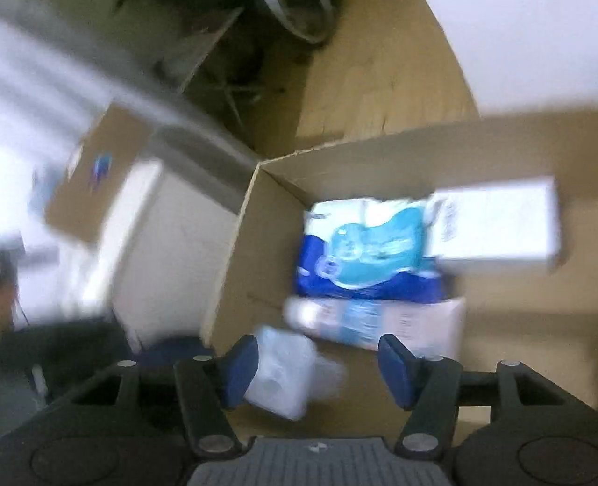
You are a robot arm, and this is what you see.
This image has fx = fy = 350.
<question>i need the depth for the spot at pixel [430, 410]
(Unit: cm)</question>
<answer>6.4</answer>
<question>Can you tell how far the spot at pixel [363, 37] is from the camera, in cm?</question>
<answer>137.3</answer>
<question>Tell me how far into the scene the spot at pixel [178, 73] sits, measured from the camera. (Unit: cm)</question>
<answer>109.6</answer>
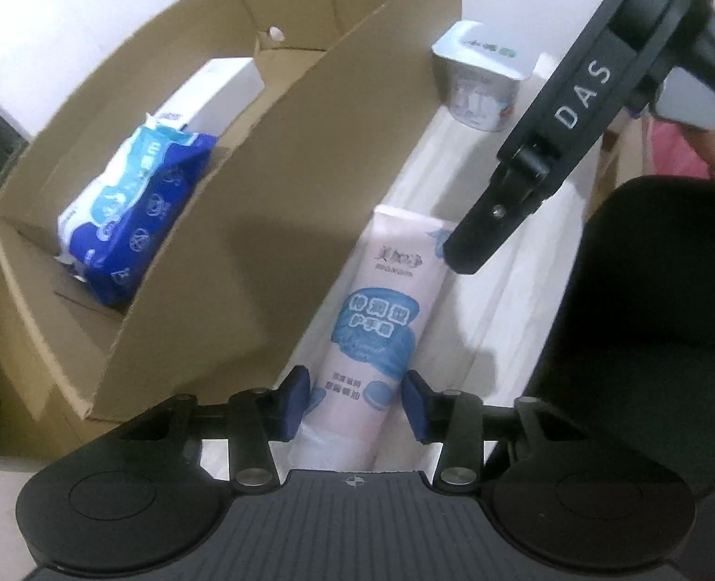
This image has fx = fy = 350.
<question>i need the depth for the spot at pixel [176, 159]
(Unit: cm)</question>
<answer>19.8</answer>
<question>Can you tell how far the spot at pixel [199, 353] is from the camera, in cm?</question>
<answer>11.5</answer>
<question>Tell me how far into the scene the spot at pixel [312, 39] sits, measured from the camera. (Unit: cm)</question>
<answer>25.8</answer>
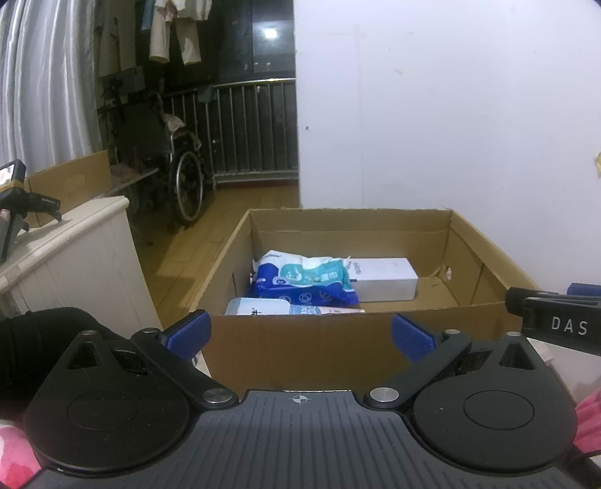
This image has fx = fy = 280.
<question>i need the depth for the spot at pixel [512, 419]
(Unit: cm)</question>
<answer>4.9</answer>
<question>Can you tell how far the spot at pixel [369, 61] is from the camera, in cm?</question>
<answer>82.2</answer>
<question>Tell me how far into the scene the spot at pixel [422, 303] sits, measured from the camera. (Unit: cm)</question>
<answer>38.7</answer>
